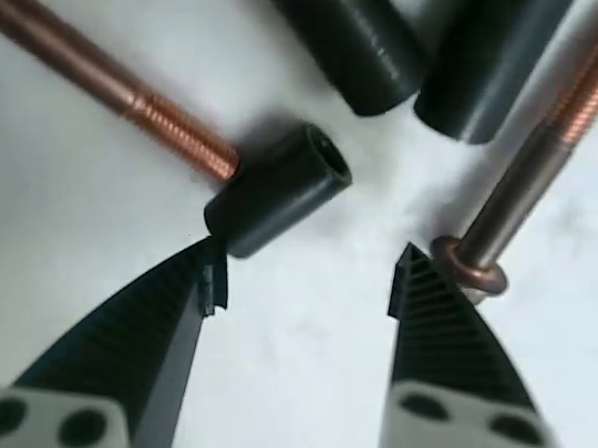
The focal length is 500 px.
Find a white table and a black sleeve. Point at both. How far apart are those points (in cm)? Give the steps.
White table: at (1, 228), depth ~ 13.8 cm
Black sleeve: at (277, 190), depth ~ 11.2 cm
Difference in the image plane ~ 7.5 cm
Depth difference = 13.8 - 11.2 = 2.6 cm
Total distance = sqrt(difference in the image plane**2 + depth difference**2) = sqrt(7.5**2 + 2.6**2) = 7.9 cm
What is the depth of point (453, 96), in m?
0.09
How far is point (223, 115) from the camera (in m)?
0.11
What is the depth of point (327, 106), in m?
0.11
